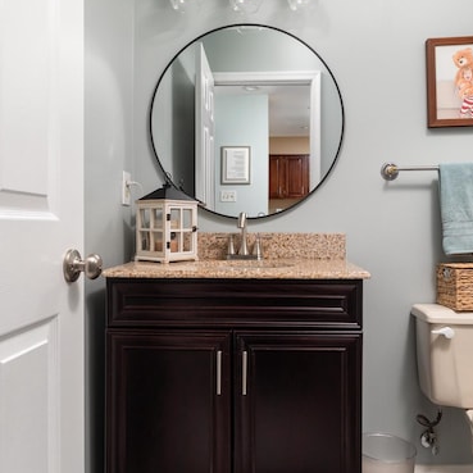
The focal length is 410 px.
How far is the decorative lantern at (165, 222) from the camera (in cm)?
150.6
